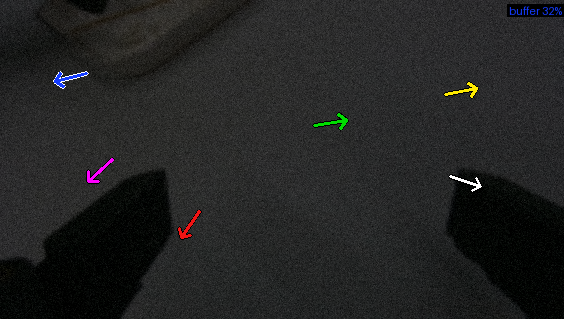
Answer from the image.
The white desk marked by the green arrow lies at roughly 143 mm from the camera.
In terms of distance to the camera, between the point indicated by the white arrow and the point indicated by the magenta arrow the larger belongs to the point indicated by the magenta arrow.
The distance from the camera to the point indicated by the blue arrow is 205 mm.
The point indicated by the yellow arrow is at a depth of 142 mm.
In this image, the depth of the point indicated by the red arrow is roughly 123 mm.
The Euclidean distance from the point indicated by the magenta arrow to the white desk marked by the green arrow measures 135 mm.
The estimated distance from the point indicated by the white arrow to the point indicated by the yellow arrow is 93 mm.
